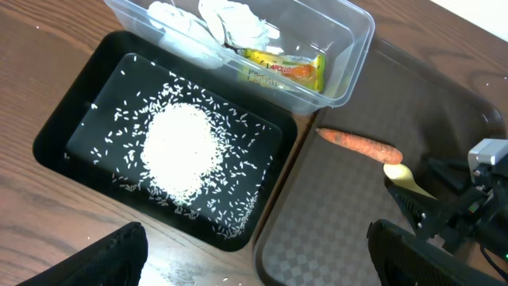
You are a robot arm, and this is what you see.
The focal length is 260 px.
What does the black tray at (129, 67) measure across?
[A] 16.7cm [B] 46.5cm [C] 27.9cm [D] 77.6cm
C
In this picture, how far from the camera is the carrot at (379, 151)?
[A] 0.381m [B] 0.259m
A
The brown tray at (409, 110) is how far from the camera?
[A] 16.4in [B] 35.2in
A
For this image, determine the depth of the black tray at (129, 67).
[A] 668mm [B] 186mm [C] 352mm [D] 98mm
C
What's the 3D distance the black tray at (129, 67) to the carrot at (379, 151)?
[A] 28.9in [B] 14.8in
B
